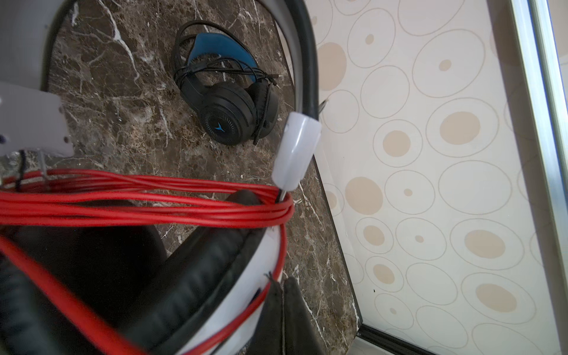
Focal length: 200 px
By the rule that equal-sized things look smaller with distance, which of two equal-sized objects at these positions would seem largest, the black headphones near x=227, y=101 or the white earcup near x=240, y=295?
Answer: The white earcup.
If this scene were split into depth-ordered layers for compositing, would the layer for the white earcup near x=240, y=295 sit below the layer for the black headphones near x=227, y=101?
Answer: No.
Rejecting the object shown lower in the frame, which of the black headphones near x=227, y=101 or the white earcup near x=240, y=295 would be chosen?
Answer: The black headphones.
